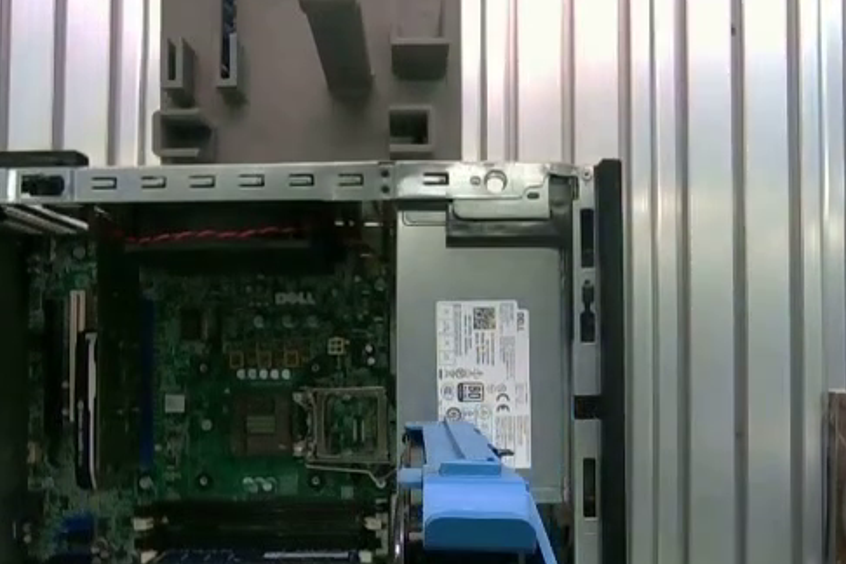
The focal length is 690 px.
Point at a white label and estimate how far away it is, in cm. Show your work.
Position in the image: (481, 333)
Opposite edges: (437, 384), (528, 384)
Span in the image = 528 - 437 = 91 px
Actual span ~ 4.2 cm
Distance = focal length * actual span / span in the image = 690 * 4.2 / 91 = 31.8 cm
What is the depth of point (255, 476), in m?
0.458
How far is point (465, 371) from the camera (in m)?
0.319
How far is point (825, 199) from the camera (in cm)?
48.2
